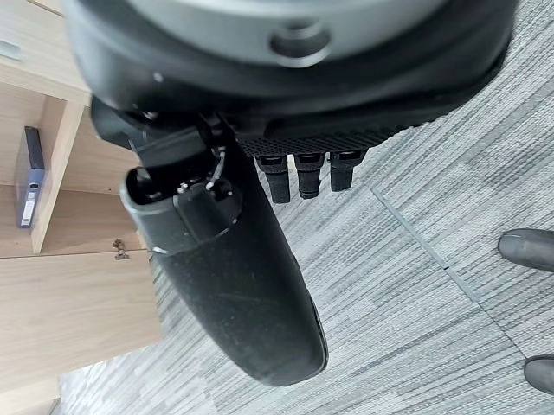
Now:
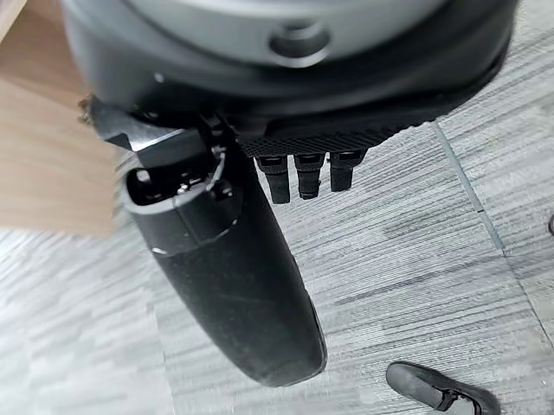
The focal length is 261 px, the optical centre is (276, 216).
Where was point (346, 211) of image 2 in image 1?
[336, 286]
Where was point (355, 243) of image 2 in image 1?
[352, 315]
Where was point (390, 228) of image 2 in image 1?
[376, 296]
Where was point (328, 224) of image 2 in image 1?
[325, 300]
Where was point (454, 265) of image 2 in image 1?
[442, 325]
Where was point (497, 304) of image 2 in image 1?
[492, 358]
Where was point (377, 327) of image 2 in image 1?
[394, 393]
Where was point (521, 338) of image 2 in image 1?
[525, 389]
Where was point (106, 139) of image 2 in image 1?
on the gripper
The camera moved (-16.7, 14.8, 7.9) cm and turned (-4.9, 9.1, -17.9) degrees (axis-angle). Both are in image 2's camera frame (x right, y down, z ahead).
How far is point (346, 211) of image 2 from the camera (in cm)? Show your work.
Match in image 1: (336, 286)
Lens distortion: small
Without the rotation = (336, 286) rotated by (4.9, -9.1, 17.9) degrees = (273, 270)
Parallax in x = 273 - 346 = -73 px
Pixels from centre = 273 - 276 = -3 px
Depth = (focal length * move right - pixels from centre * move ahead) / parallax = (261 * (-16.7) - (-3) * 7.9) / (-73) = (-4358.7 - (-23.7)) / (-73) = -4335 / (-73) = 59.4 cm
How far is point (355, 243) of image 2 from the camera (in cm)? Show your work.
Match in image 1: (352, 315)
Lens distortion: small
Without the rotation = (352, 315) rotated by (4.9, -9.1, 17.9) degrees = (279, 300)
Parallax in x = 279 - 355 = -76 px
Pixels from centre = 279 - 276 = 3 px
Depth = (focal length * move right - pixels from centre * move ahead) / parallax = (261 * (-16.7) - 3 * 7.9) / (-76) = (-4358.7 - 23.7) / (-76) = -4382.4 / (-76) = 57.7 cm
